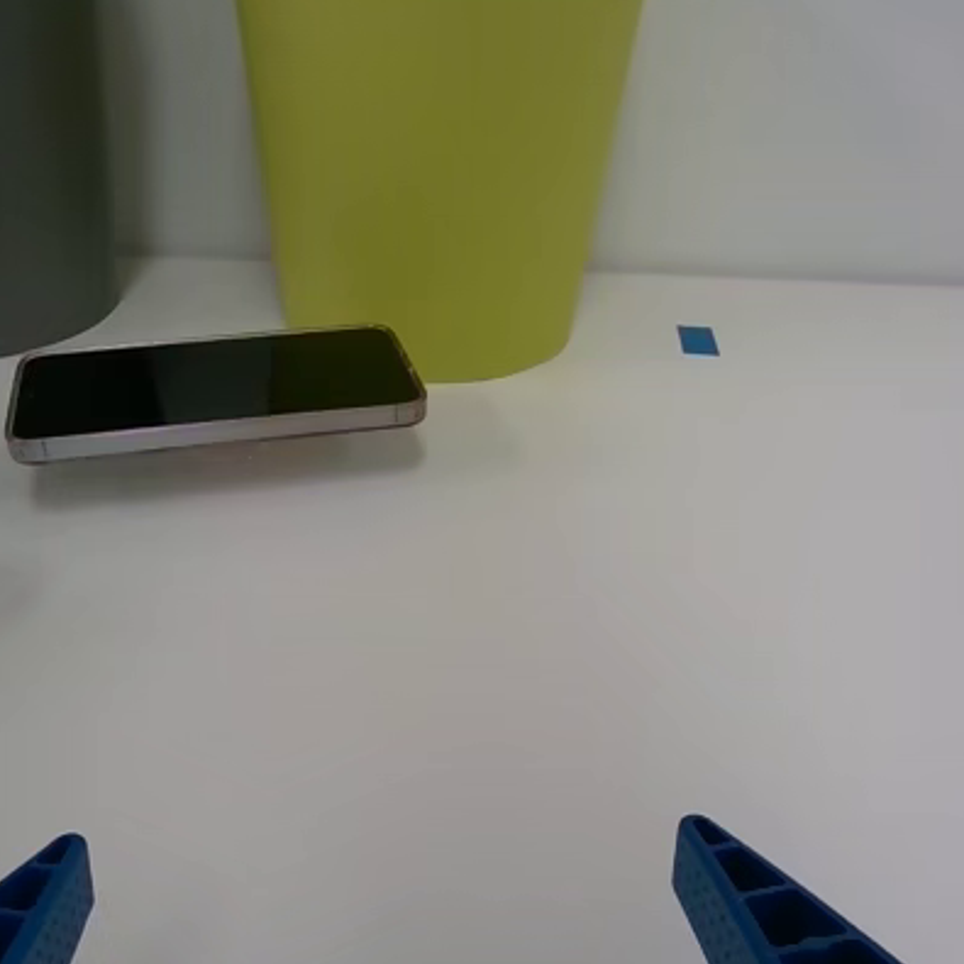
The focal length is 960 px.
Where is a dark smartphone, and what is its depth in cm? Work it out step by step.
Position in the image: (213, 391)
Edges: (7, 413), (413, 370)
Apparent size = √((413 - 7)² + (413 - 370)²) = 408 px
Actual size ≈ 16.1 cm
Depth = focal length × actual size / apparent size = 960 × 16.1 / 408 = 37.9 cm
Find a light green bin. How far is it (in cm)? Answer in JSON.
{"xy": [442, 59], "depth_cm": 37.6}
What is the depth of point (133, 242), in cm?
62.6
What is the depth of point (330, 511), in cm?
38.1
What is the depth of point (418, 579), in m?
0.346
